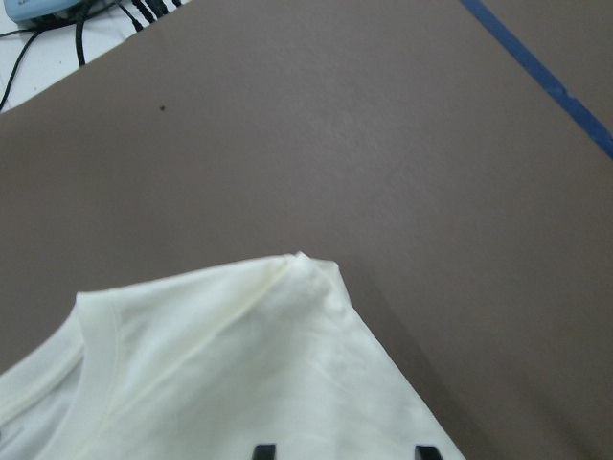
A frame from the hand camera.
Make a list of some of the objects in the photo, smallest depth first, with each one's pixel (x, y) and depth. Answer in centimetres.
white t-shirt: [221, 362]; 24.8 cm
blue tape strip: [594, 128]; 24.8 cm

